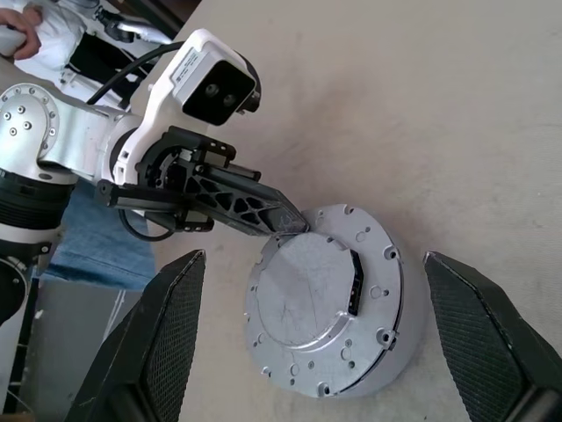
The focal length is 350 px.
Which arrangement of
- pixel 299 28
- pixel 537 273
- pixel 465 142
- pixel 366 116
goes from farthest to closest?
pixel 299 28, pixel 366 116, pixel 465 142, pixel 537 273

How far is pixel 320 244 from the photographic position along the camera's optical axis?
16.3cm

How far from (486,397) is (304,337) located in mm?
88

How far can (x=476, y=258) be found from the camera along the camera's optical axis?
14.8cm

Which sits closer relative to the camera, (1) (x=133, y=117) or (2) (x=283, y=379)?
(2) (x=283, y=379)

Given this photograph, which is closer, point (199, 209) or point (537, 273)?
point (537, 273)

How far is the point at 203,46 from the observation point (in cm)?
18.3

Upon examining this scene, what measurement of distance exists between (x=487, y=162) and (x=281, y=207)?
9.9 cm

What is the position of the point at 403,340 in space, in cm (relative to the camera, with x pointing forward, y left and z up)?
(13.8, -5.1, -5.2)

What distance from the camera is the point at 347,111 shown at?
23.8 cm

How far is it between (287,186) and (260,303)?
97mm

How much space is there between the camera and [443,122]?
0.19 meters

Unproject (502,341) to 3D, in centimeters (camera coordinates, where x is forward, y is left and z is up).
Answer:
(6.7, -4.4, -2.5)

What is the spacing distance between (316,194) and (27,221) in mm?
203

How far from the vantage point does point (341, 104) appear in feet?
0.80

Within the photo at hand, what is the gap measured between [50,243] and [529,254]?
0.30m

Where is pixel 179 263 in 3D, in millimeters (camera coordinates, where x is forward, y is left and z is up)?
(92, 26, -14)

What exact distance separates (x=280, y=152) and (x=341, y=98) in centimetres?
5.9

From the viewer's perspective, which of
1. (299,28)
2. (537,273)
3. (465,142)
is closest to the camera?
(537,273)

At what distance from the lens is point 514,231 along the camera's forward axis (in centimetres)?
14.2

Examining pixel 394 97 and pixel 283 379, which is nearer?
pixel 283 379

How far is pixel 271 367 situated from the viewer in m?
0.16

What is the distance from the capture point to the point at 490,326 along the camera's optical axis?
71 mm
